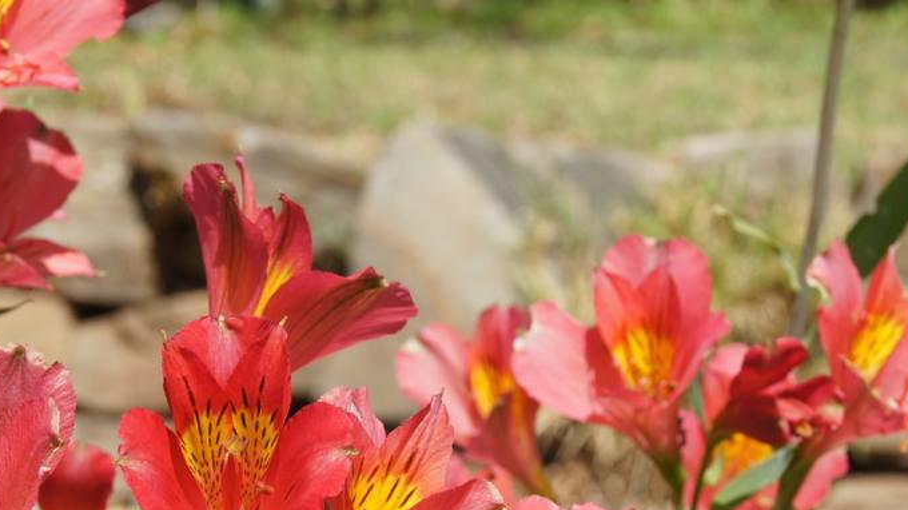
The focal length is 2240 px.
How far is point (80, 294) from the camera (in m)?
1.902
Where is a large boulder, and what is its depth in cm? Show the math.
Pixel: (474, 227)
Edges: (310, 370), (638, 156)
Size in pixels = √((638 - 310)² + (370 - 156)²) = 392 px
Actual size ≈ 32.3 cm
Distance from the camera = focal length × actual size / size in pixels = 2240 × 32.3 / 392 = 184.6 cm
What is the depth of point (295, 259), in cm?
56.7
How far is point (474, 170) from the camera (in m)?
1.894
